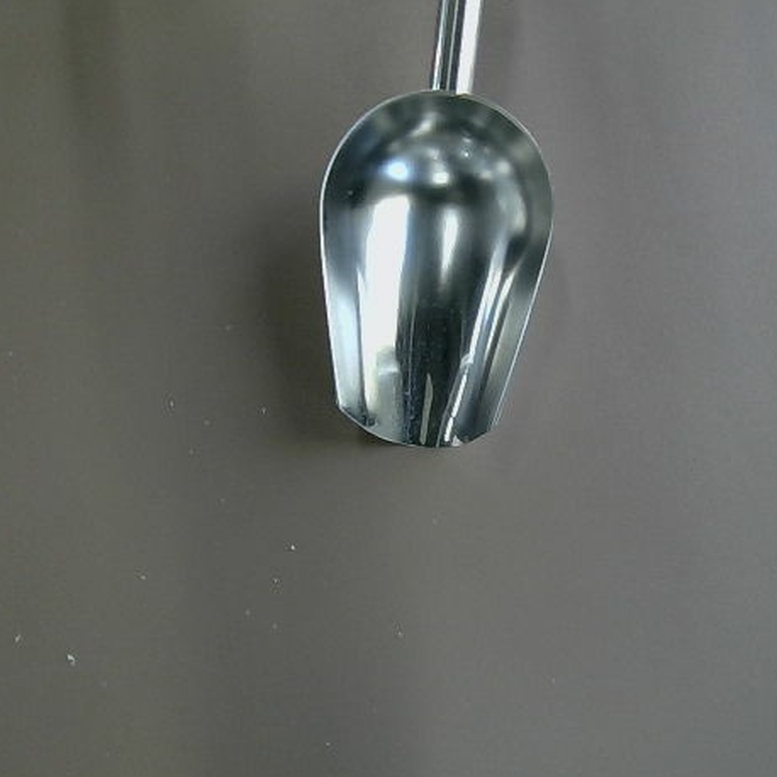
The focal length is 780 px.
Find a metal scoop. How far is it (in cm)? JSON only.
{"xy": [436, 194], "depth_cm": 33.9}
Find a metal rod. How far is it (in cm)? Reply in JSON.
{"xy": [452, 46], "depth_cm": 32.1}
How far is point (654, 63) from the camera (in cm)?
36.5
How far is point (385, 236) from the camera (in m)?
0.34
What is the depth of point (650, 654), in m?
0.34
